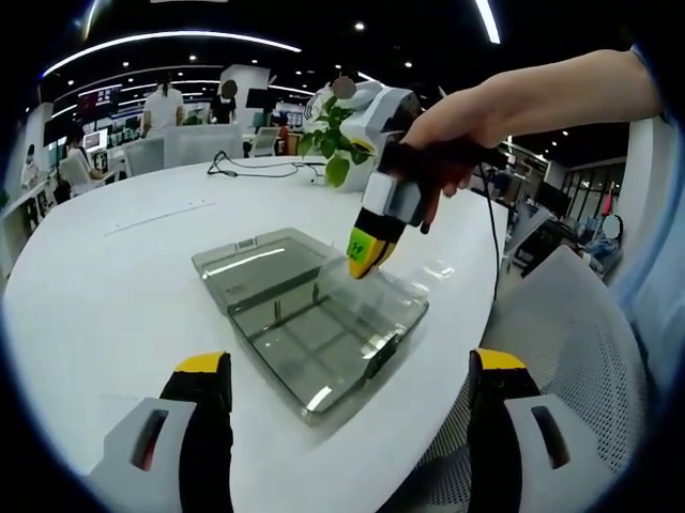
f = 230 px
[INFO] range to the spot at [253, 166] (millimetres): 831
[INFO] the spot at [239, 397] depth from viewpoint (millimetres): 140
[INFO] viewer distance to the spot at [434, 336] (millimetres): 240
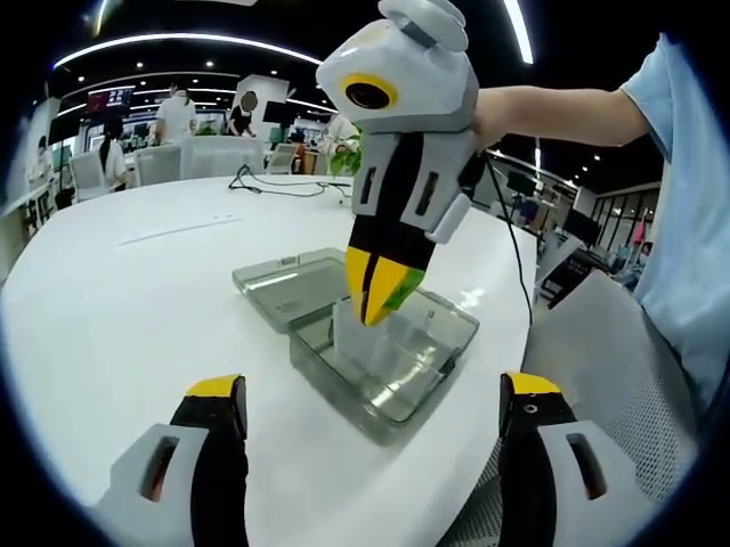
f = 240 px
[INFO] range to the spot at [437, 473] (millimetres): 127
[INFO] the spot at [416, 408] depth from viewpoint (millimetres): 135
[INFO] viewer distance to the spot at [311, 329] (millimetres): 205
